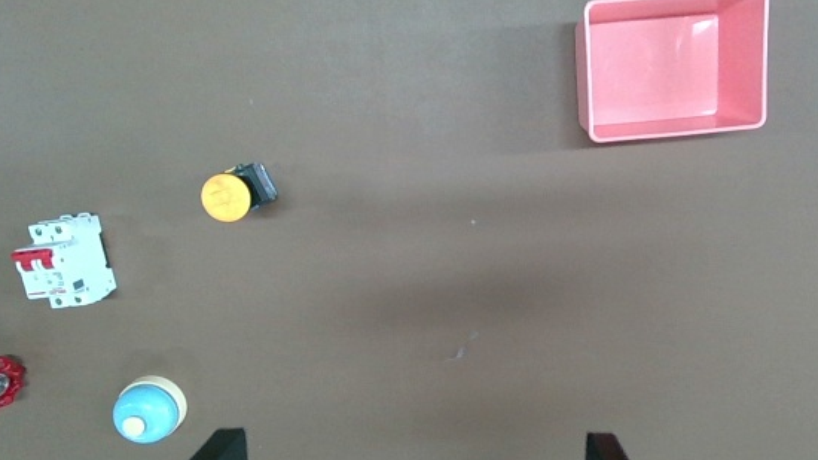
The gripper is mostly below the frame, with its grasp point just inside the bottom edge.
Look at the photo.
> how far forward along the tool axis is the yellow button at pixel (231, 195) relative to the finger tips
Around 0.304 metres
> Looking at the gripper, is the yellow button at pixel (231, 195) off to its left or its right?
Left
